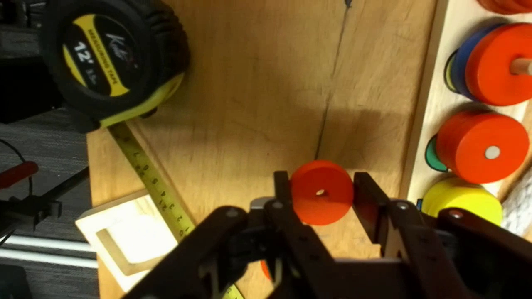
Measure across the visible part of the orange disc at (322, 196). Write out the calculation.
Real span ≈ 3.6 cm
Endpoints: (317, 160), (327, 224)
Span in the image = √((327 - 317)² + (224 - 160)²) = 65 px
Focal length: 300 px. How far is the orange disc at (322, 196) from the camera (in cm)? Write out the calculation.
Depth = focal length · real span / span in the image = 300 · 3.6 / 65 = 16.6 cm
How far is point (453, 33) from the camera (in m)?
0.15
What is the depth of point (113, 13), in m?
0.13
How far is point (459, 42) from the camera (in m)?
0.15
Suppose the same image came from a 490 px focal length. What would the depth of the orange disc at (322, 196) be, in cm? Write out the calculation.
Depth = focal length · real span / span in the image = 490 · 3.6 / 65 = 27.1 cm
